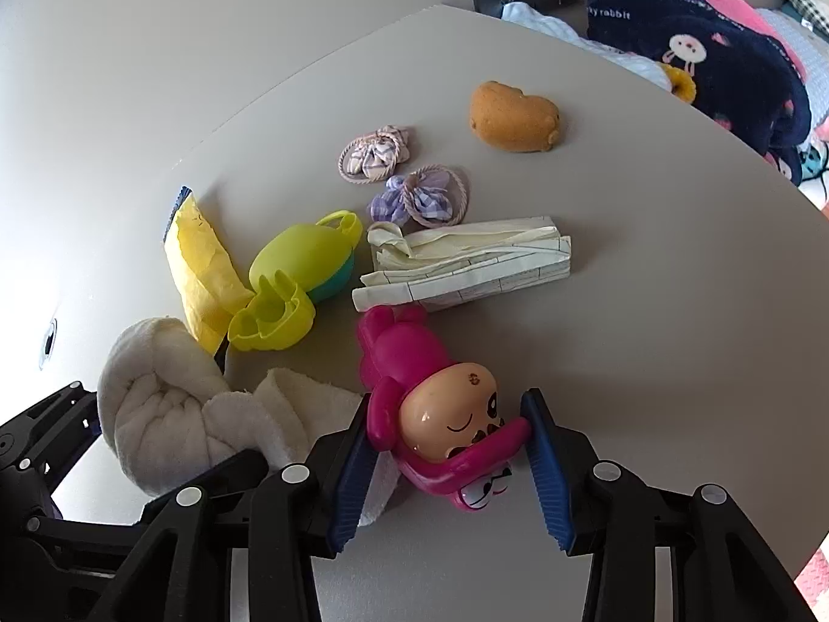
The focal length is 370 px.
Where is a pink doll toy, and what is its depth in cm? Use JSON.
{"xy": [427, 405], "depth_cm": 9.4}
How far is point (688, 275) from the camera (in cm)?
13.1
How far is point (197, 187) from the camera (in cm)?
23.7
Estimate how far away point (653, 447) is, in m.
0.109
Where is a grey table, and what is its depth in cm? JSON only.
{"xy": [665, 277], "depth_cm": 13.3}
